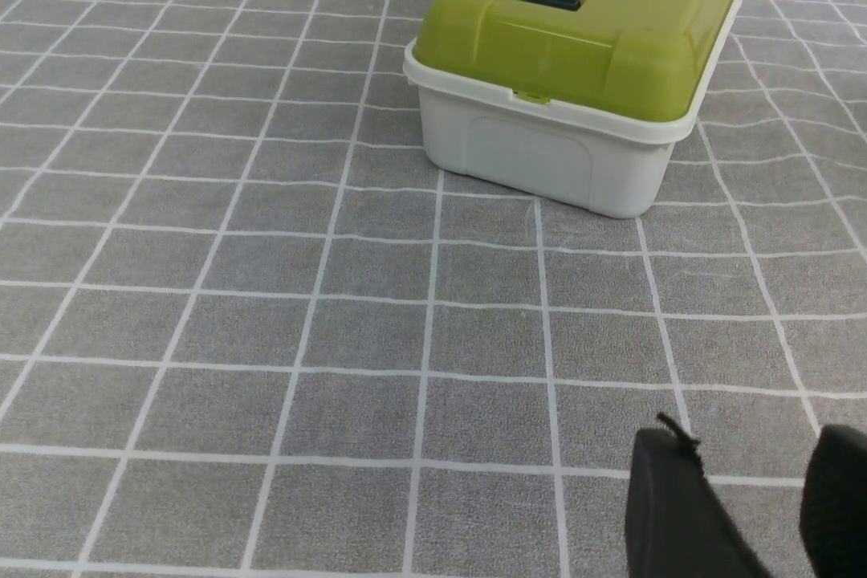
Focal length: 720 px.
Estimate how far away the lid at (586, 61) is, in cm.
34.1
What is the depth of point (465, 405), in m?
0.292
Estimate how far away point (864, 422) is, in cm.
29.6
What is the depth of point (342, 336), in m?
0.316
